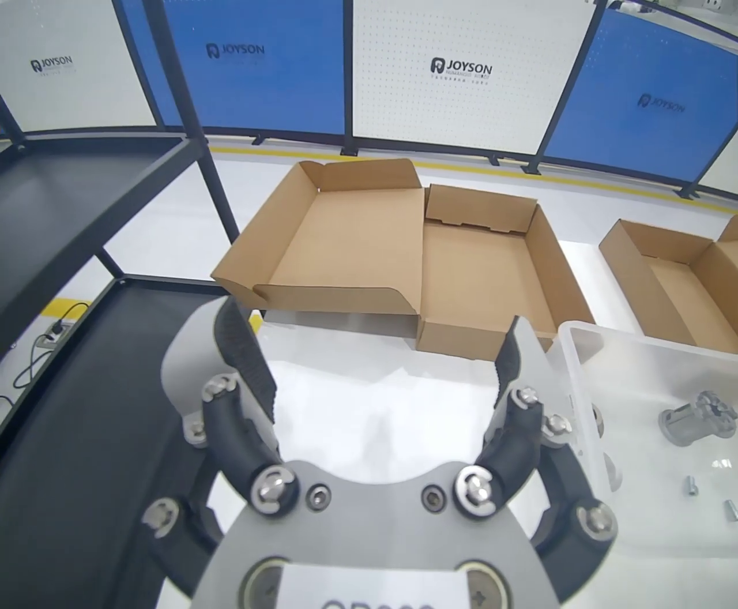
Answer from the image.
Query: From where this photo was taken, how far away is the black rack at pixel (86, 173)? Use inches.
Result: about 13.6 in
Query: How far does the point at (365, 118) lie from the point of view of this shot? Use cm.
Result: about 191.4 cm
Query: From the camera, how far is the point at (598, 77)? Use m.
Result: about 1.555 m
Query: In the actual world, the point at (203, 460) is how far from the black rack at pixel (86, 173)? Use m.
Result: about 0.483 m
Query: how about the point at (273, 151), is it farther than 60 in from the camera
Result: yes
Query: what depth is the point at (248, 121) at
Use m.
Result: about 1.904 m
